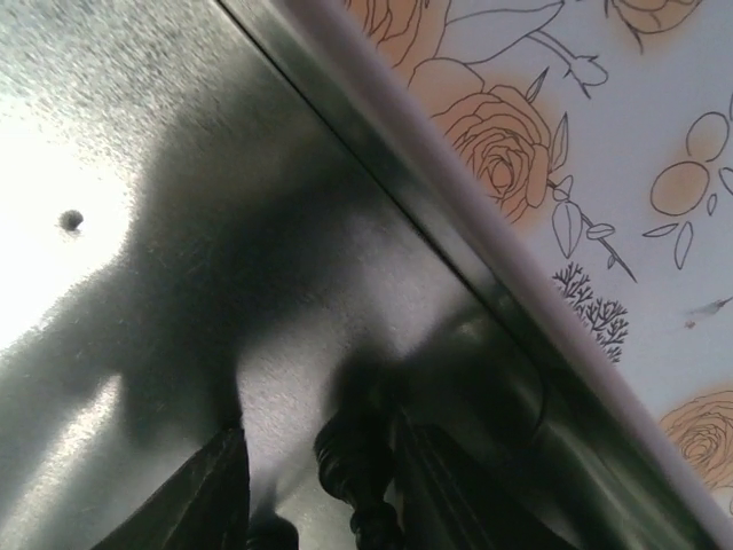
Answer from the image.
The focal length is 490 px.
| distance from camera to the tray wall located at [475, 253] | 9 cm |
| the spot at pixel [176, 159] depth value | 7 cm |
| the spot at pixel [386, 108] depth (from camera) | 8 cm |
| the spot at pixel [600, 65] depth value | 9 cm |
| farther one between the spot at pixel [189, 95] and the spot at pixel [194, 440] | the spot at pixel [194, 440] |
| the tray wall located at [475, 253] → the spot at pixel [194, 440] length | 7 cm |
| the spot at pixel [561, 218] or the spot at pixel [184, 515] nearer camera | the spot at pixel [184, 515] |
